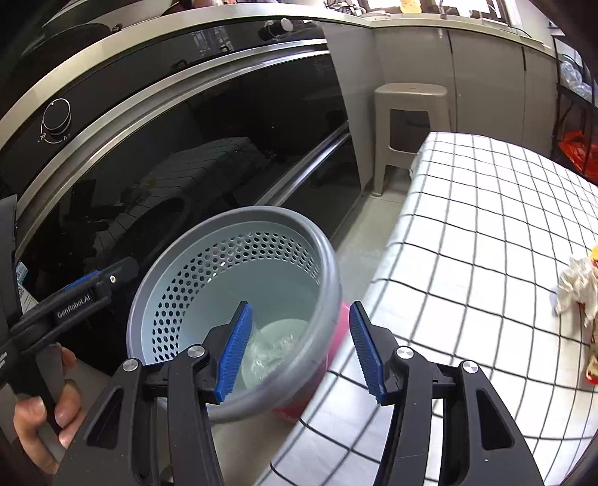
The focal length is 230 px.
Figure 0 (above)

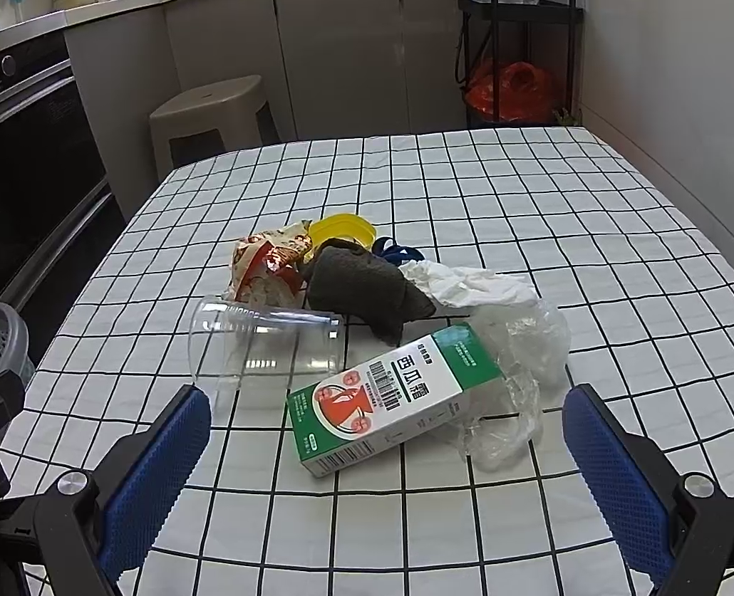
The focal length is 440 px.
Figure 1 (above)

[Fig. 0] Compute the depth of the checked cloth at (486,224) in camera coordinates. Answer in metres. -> about 0.197 m
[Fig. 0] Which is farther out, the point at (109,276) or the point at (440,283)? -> the point at (440,283)
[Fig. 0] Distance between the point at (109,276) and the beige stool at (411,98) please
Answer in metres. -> about 0.883 m
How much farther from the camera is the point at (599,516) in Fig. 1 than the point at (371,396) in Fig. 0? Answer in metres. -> 0.058 m
